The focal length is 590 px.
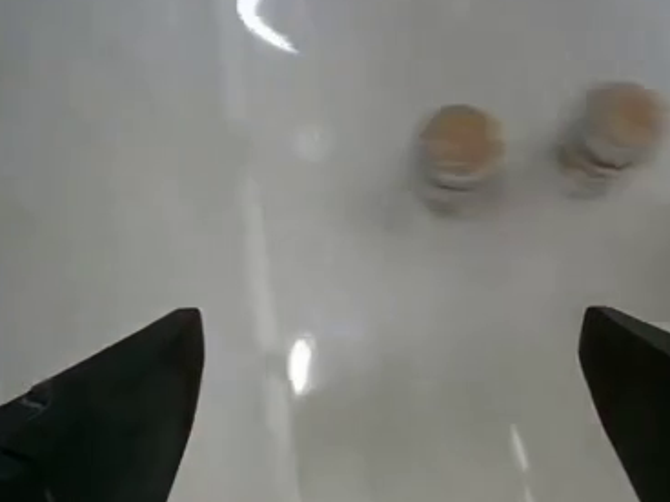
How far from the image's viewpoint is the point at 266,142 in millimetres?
330

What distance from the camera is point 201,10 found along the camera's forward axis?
35.4 cm

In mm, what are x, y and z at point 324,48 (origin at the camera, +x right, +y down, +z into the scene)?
(-6, -117, 340)

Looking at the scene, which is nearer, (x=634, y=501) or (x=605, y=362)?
(x=605, y=362)

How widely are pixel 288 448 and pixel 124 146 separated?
18.9 centimetres

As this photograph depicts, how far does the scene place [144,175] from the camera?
33.3cm

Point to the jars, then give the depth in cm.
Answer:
[463,146], 25.7 cm

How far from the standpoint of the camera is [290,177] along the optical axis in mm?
324

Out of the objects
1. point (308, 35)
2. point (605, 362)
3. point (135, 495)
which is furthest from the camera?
point (308, 35)

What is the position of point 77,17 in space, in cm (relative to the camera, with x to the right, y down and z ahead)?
(-15.7, -14.3, 36.1)

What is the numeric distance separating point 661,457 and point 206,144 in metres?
0.29

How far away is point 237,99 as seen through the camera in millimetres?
338

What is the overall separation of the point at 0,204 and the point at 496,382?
0.29 metres

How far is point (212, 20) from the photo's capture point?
35.1 centimetres

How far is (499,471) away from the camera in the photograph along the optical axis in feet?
0.93

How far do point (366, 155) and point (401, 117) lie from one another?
2.9cm

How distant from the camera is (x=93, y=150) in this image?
34.0 cm
